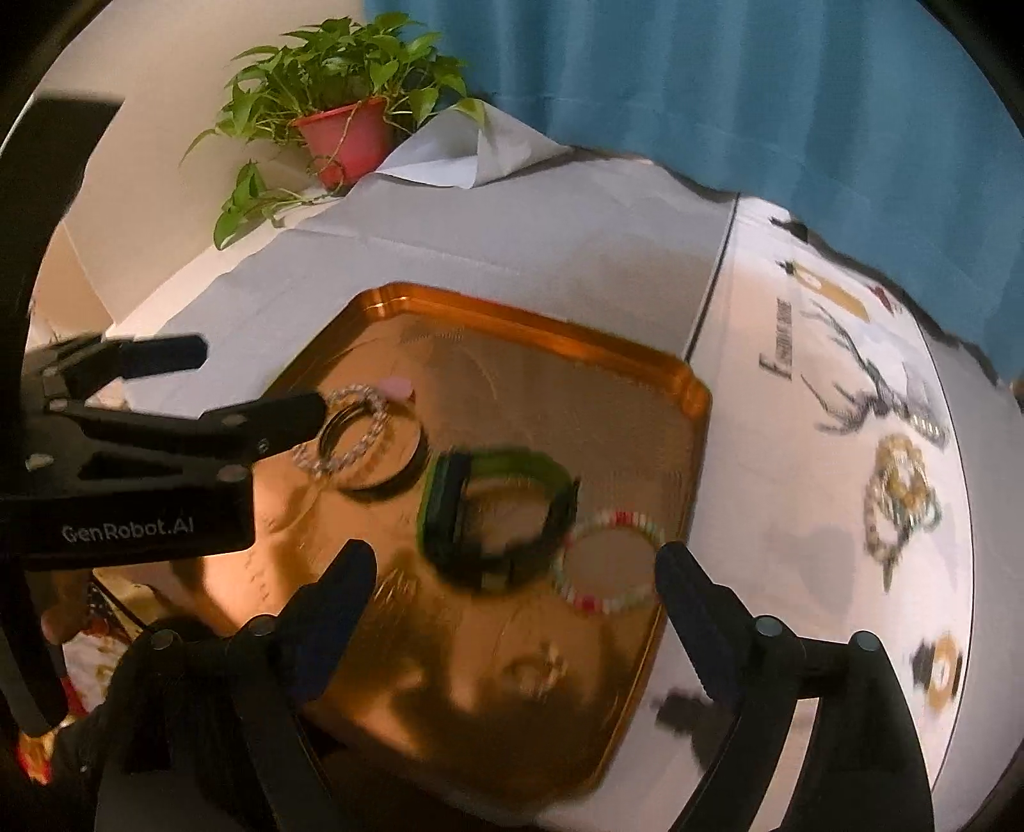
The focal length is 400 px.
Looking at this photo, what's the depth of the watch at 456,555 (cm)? 14.6
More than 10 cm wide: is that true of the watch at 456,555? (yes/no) No
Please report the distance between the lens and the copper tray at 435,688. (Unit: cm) 13.7
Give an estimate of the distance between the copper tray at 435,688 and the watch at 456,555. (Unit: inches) 2.4
